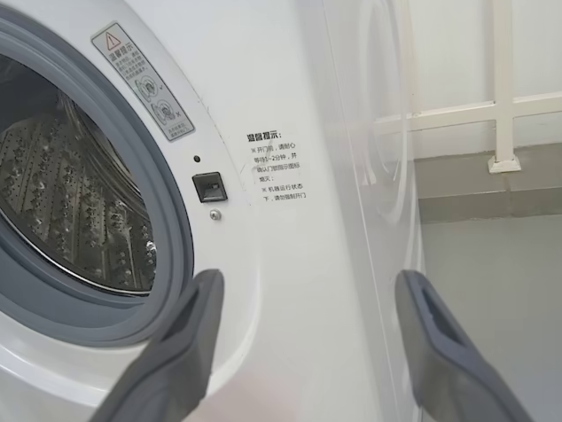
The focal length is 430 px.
Q: The tiny code sticker stays where it is. Does the white washing machine at x=73, y=78 need to be moved left or right to reach it?
[A] left
[B] right
A: B
Q: Is the 1.7 cm finger gap too small to fit the tiny code sticker?
[A] Yes
[B] No
A: A
Q: The white washing machine at x=73, y=78 doesn't move. Which direction in the frame, up or down, does the tiny code sticker have to travel to reach it?
[A] up
[B] down
A: A
